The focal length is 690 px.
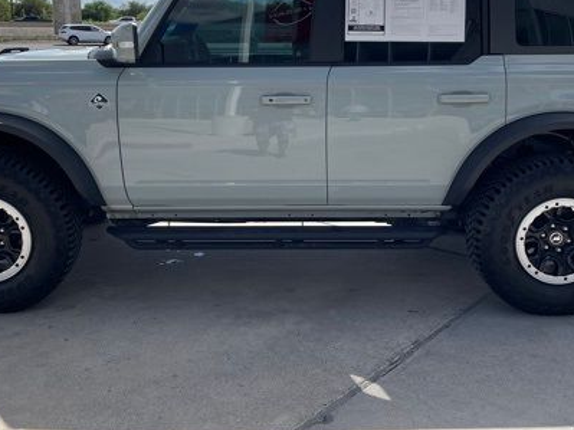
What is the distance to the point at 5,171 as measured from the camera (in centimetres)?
369

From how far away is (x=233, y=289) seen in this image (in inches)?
166

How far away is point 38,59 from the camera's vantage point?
383 cm

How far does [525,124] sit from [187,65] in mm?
1824

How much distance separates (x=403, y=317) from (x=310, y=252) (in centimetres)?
122

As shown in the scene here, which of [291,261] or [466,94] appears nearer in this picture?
[466,94]

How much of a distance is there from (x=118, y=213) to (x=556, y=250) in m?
2.45

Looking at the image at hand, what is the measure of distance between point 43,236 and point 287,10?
5.93ft

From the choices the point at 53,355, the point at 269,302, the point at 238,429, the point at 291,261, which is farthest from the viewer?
the point at 291,261

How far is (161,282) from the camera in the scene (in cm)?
435

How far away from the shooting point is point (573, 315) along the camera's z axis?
3.87m

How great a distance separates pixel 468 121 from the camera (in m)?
3.63

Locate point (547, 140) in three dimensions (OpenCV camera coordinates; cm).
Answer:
(151, -44, 398)

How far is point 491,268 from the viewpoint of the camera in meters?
3.76

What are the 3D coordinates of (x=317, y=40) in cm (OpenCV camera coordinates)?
(16, -93, 361)

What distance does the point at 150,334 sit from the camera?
142 inches

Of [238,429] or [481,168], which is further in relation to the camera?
[481,168]

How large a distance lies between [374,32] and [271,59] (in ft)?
1.88

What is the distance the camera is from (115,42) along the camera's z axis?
11.5 ft

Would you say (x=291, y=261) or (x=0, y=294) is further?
(x=291, y=261)

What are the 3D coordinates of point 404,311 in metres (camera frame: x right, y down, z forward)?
(0.67, 0.54, 3.92)

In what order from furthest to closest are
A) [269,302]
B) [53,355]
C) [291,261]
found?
[291,261] → [269,302] → [53,355]

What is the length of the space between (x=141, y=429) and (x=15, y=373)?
2.67 feet
